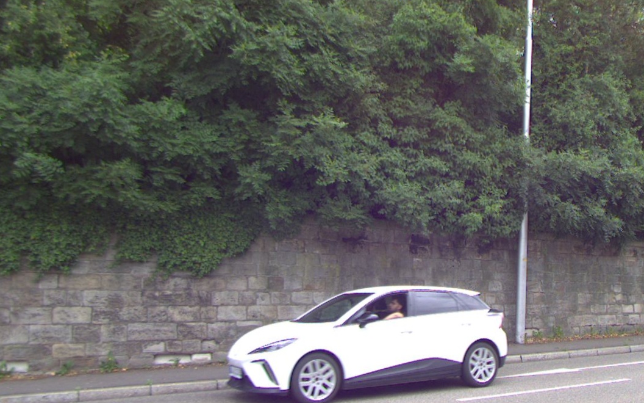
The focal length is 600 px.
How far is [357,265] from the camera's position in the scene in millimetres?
12250

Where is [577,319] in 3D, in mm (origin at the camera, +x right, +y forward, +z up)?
(6573, 14600, -2897)

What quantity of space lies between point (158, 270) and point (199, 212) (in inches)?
46.8

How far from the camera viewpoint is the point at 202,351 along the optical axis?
10.8m

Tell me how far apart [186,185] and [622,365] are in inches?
312

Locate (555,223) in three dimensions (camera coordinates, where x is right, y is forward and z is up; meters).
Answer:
(5.72, 14.13, -0.49)

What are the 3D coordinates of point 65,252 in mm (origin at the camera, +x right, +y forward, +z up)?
(-4058, 10208, -809)

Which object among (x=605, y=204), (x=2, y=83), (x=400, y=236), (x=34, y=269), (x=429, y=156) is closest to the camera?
(x=2, y=83)

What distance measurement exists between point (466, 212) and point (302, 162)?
3.71 m

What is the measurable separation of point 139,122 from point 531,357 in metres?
8.02

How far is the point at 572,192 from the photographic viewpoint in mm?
13896

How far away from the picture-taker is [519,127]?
44.3 feet

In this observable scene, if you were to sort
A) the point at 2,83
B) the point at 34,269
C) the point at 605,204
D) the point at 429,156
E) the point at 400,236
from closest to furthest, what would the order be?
the point at 2,83 < the point at 34,269 < the point at 429,156 < the point at 400,236 < the point at 605,204

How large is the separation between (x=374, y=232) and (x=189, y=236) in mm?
3777

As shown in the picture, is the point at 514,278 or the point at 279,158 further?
the point at 514,278

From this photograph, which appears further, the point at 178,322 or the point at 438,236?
the point at 438,236

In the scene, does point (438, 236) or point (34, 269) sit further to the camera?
point (438, 236)

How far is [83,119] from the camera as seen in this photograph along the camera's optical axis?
31.4 feet

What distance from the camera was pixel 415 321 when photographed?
8.29m

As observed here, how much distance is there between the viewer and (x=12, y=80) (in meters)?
9.61

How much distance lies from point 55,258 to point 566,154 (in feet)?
33.1

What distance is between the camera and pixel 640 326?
15.2 metres

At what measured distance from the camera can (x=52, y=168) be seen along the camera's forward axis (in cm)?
990
